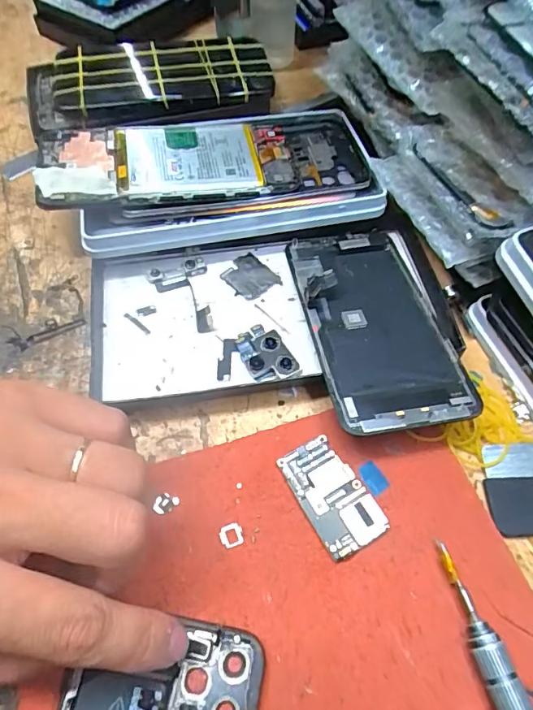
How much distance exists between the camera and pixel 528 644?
18.5 centimetres

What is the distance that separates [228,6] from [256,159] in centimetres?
21.0

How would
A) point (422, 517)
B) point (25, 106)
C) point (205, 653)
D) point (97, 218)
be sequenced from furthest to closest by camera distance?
point (25, 106)
point (97, 218)
point (422, 517)
point (205, 653)

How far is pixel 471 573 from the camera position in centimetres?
19.9

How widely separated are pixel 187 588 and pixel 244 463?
5.8cm

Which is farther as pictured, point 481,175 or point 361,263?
point 361,263

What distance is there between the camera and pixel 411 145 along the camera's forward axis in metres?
0.250

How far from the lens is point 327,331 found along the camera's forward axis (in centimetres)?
24.6

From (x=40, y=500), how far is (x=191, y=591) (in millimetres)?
85

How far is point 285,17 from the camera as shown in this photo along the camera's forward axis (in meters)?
0.349

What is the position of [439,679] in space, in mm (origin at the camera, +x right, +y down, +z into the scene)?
(66, 124, 181)

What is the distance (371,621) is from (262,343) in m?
0.137

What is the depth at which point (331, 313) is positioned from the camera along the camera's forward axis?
0.826ft

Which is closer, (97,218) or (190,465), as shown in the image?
(190,465)

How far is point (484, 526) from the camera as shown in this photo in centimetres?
20.9

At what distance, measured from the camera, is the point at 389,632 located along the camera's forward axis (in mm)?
189

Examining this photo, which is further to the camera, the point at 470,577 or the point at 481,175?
the point at 481,175

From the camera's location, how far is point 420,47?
0.743 feet

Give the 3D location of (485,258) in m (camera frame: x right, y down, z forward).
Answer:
(0.113, -0.050, 0.244)

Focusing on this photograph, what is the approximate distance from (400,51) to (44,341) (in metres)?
0.244

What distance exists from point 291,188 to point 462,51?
11.1 centimetres

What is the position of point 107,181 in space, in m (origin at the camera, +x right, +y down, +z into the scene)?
(-0.090, -0.098, 0.266)

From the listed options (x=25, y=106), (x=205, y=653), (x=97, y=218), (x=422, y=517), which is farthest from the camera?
(x=25, y=106)
